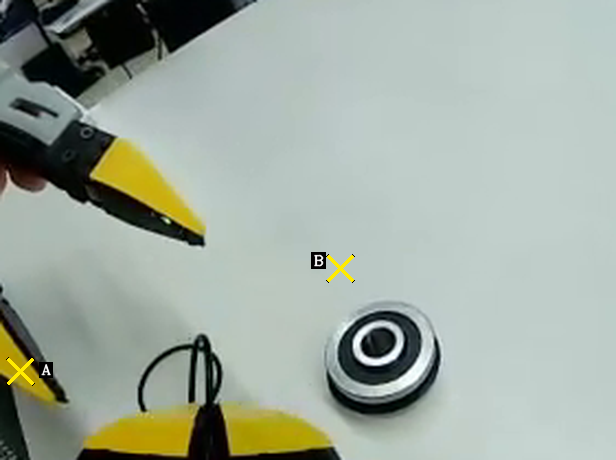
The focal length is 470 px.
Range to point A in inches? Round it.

About 5 inches.

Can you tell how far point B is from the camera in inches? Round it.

About 9 inches.

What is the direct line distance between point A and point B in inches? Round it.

About 6 inches.

